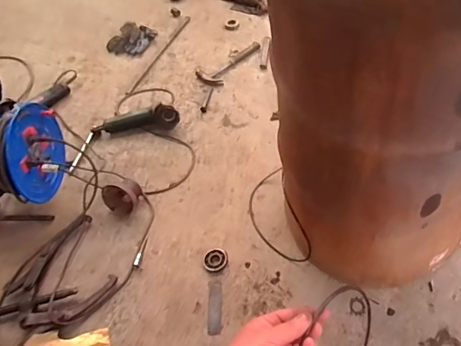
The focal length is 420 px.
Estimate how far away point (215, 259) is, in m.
1.25
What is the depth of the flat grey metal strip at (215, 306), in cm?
118.8
